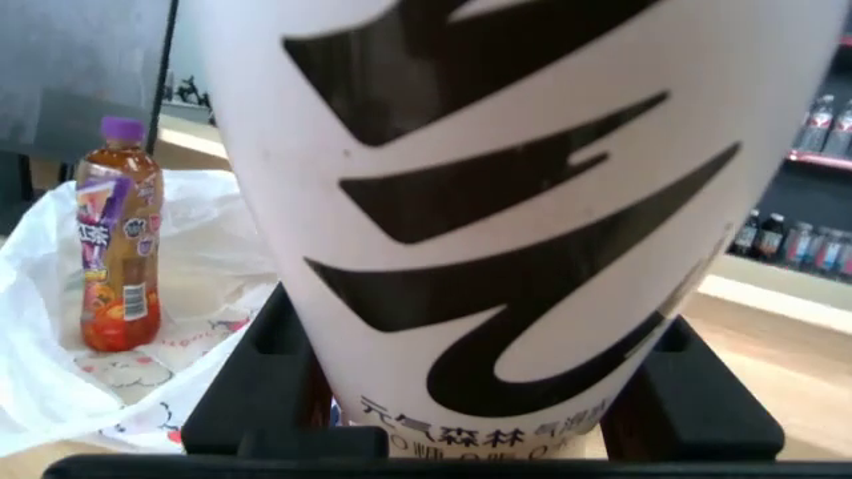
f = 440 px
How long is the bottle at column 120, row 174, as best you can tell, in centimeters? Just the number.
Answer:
21.8
